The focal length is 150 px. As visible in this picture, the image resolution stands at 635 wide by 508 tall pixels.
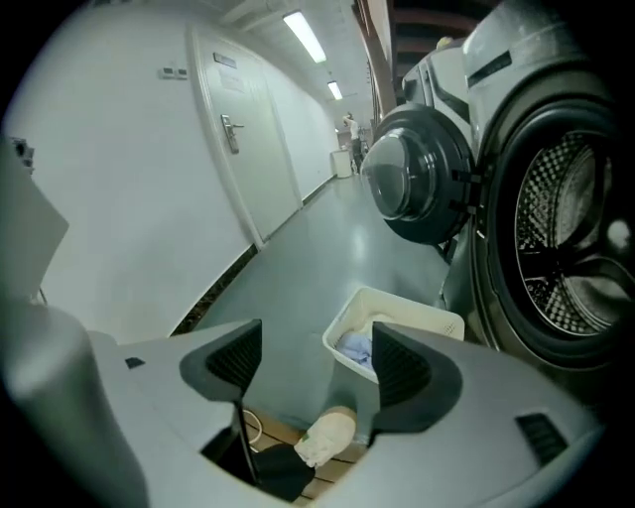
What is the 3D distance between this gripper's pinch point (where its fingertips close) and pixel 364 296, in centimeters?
46.7

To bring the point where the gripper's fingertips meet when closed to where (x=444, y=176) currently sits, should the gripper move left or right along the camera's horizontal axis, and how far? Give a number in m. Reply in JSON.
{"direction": "right", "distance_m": 0.338}

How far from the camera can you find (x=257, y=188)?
4.122ft

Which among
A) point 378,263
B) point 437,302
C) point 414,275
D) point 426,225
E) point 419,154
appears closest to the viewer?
point 419,154

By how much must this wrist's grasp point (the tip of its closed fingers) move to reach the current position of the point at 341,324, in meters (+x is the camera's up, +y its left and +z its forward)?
(-0.182, -0.083, 0.343)

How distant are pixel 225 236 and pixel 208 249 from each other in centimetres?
16.3

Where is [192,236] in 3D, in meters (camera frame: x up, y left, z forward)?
(0.088, 0.733, 0.728)

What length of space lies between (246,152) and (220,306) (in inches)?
48.68

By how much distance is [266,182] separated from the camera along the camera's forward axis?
137.6cm

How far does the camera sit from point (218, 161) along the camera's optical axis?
2.818 feet

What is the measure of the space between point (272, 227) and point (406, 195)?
51.74 inches

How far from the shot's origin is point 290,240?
1.309m

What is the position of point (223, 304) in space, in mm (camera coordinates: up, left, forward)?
(-319, 571, 795)

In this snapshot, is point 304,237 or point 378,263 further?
point 304,237

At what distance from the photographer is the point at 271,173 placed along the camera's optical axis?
1438 millimetres

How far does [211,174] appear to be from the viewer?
823 millimetres

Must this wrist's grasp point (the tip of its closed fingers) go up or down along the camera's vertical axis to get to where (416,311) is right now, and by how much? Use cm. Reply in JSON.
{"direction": "down", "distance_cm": 14.0}

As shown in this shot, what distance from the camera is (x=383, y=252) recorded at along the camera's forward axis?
2.939 feet

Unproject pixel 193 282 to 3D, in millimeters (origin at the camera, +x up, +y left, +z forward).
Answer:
(-180, 725, 722)

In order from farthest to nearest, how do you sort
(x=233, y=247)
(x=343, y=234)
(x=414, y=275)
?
(x=343, y=234) → (x=233, y=247) → (x=414, y=275)

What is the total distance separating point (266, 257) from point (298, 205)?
110.7 centimetres

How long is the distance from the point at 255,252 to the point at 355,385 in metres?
1.142

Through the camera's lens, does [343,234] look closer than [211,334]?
No

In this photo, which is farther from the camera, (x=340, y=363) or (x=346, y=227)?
(x=346, y=227)

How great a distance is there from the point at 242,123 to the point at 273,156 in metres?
0.495

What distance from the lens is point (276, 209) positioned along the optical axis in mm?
1542

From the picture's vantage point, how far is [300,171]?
2062mm
